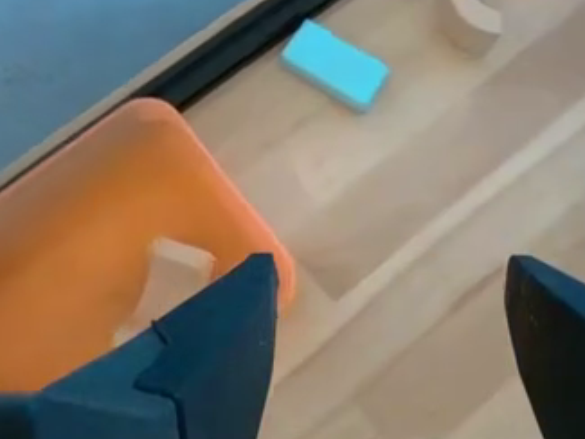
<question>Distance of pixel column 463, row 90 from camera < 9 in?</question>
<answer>No</answer>
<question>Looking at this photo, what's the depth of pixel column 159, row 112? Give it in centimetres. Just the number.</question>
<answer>30.0</answer>
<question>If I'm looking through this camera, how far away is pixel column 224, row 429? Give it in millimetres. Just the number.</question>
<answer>80</answer>
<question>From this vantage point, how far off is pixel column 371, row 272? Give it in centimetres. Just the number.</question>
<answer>33.5</answer>
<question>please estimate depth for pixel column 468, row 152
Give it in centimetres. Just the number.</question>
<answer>34.7</answer>
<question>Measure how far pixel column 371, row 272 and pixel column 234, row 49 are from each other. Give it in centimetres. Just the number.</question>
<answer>16.0</answer>
